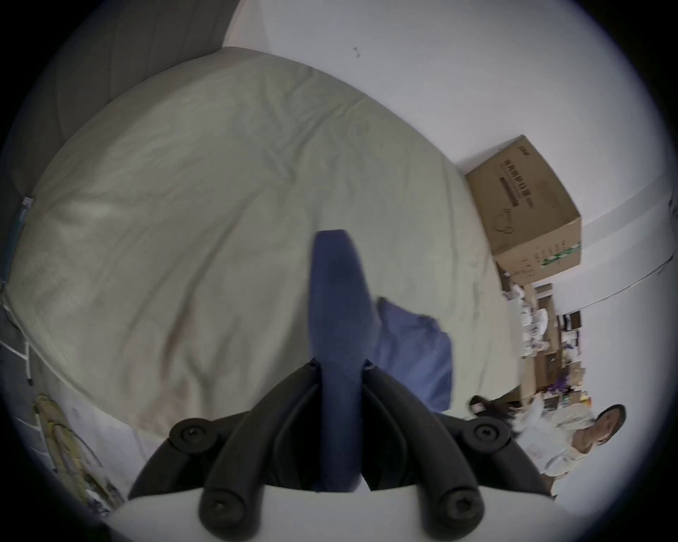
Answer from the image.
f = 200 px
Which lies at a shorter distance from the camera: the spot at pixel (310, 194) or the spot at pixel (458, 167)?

the spot at pixel (310, 194)

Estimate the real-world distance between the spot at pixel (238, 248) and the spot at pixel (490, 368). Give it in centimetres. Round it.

roughly 74 centimeters

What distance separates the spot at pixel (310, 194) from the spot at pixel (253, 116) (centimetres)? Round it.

roughly 24 centimeters

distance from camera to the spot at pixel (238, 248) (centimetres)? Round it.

roughly 23 centimeters

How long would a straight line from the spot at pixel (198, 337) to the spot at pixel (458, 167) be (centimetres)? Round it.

roughly 139 centimeters

